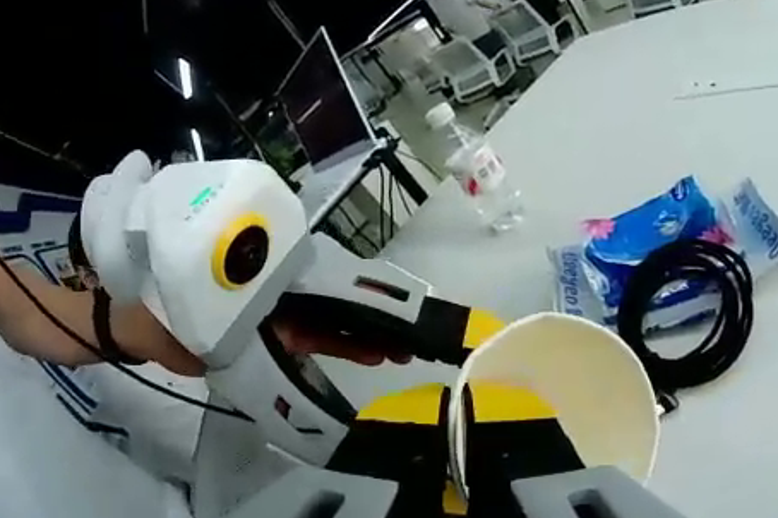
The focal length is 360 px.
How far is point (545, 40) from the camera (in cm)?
255.3
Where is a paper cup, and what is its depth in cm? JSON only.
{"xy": [562, 359], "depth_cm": 11.1}
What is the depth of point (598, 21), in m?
4.00
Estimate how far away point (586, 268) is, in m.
0.27
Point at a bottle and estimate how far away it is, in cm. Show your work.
Pixel: (480, 172)
Edge pixels: (434, 107), (515, 224)
Size in pixels = √((515 − 434)² + (224 − 107)²) = 142 px
Real size ≈ 17.4 cm
Distance from the camera = focal length × real size / size in pixels = 360 × 17.4 / 142 = 44.1 cm
